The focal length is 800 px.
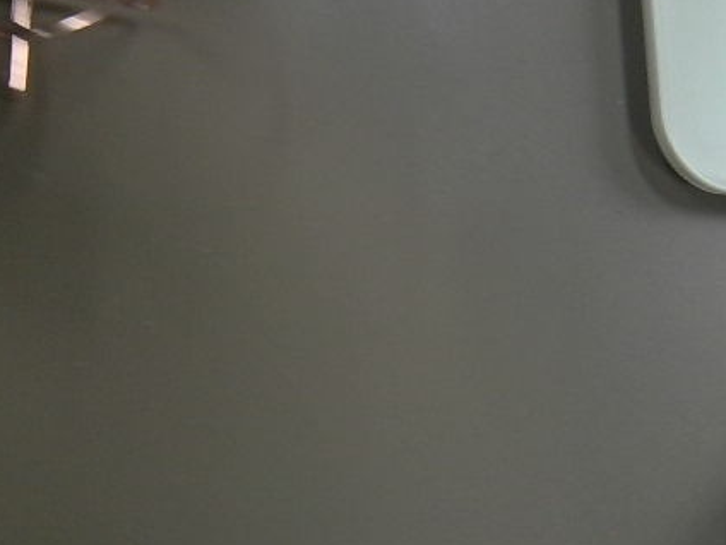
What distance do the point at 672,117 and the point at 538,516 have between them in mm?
202

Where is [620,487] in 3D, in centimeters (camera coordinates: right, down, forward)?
(11.5, 9.6, 35.5)

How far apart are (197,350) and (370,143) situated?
11.5 centimetres

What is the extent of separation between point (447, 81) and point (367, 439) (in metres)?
0.163

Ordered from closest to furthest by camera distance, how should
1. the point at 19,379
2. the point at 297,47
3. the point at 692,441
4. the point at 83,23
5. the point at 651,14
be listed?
the point at 19,379 → the point at 83,23 → the point at 297,47 → the point at 692,441 → the point at 651,14

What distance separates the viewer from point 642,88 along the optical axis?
0.392 m

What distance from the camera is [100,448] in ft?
0.970

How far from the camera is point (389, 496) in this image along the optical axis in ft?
1.062

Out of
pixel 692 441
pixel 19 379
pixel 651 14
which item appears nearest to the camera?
pixel 19 379

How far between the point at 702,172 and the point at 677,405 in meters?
0.114

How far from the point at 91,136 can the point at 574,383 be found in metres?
0.229

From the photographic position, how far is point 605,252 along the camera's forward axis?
1.216 feet

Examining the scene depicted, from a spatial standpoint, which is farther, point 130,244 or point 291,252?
point 291,252

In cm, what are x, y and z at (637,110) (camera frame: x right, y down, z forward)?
(13.5, -8.0, 38.9)

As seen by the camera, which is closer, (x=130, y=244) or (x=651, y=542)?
(x=130, y=244)

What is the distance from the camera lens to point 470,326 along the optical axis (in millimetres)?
345

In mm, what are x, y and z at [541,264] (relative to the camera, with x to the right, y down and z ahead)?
(81, -4, 360)

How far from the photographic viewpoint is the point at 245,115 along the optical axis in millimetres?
329

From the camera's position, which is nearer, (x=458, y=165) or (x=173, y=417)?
(x=173, y=417)

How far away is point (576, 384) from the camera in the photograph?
1.168 ft

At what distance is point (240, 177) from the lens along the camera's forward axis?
32.6 centimetres

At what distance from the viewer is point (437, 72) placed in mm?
359

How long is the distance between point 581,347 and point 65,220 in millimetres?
225
